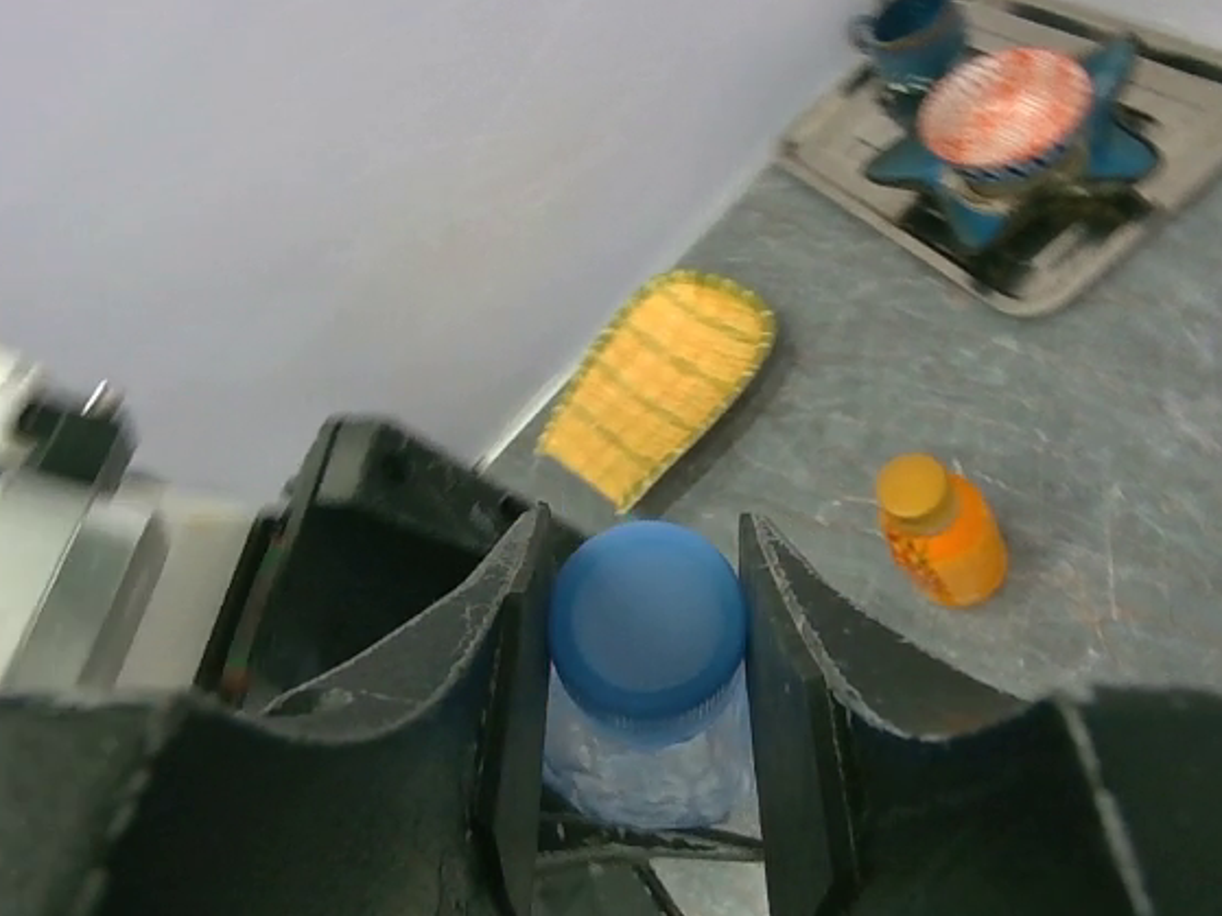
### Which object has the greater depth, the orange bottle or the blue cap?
the orange bottle

